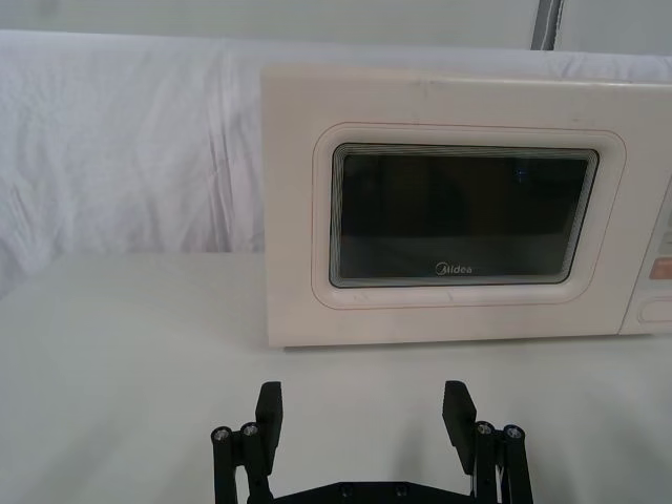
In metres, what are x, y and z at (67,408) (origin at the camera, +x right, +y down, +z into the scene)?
(-0.219, 0.126, 0.333)

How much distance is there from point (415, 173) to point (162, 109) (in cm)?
44.8

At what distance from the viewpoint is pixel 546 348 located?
1.353 ft

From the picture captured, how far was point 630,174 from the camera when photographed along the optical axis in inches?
13.88

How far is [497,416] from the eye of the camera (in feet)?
1.089

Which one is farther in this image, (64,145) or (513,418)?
(64,145)

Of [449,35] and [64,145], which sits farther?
[449,35]

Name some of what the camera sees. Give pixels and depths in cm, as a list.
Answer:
- door [463, 306]: 38.7 cm

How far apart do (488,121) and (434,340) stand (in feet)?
0.667

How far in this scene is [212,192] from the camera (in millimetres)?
665

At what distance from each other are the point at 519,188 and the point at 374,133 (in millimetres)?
137

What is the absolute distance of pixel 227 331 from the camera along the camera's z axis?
43.7cm

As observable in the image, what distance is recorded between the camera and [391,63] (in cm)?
62.1

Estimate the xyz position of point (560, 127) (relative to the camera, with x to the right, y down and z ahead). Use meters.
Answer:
(0.177, -0.101, 0.330)

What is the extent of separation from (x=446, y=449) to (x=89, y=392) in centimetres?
29.6

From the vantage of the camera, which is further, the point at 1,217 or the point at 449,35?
the point at 449,35

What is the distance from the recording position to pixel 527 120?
1.063 ft

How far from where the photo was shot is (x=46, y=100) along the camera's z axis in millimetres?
591
